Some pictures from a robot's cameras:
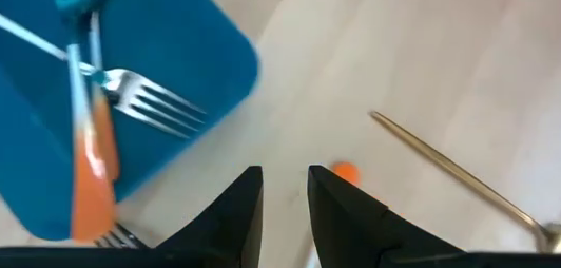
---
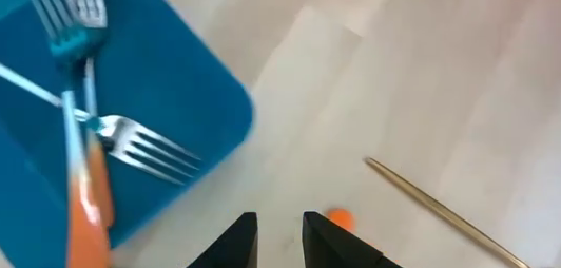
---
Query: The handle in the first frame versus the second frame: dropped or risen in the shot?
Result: risen
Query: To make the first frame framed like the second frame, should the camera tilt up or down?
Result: up
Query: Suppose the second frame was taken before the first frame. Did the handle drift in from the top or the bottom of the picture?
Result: the bottom
